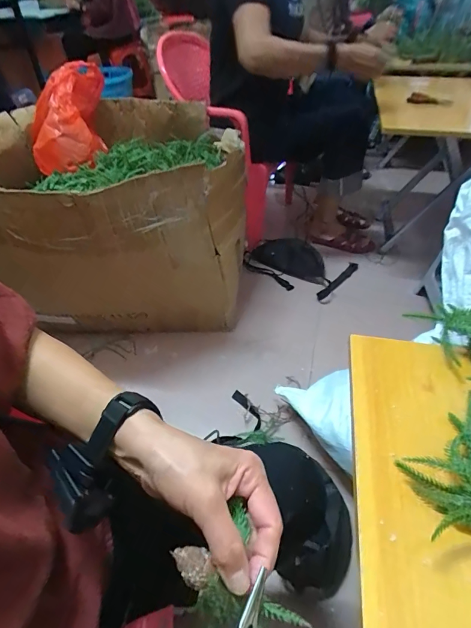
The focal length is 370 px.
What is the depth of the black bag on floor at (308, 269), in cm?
138.4
